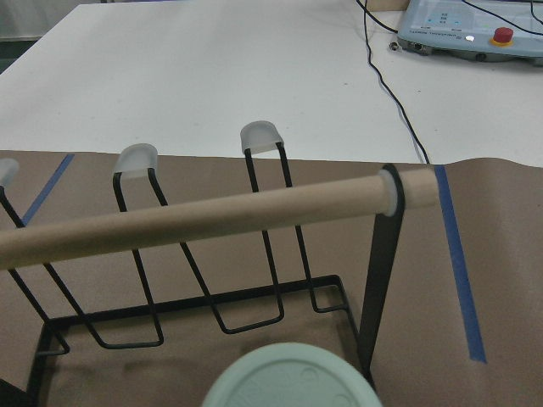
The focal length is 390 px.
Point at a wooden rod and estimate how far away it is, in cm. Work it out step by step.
Pixel: (211, 215)
Edge pixels: (192, 202), (197, 239)
Size in pixels = √((197 - 192)² + (239 - 202)²) = 37 px
Physical size ≈ 1.4 cm
Depth = focal length × physical size / size in pixels = 390 × 1.4 / 37 = 14.8 cm
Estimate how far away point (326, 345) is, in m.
0.279
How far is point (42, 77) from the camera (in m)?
0.799
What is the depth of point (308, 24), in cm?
85.6
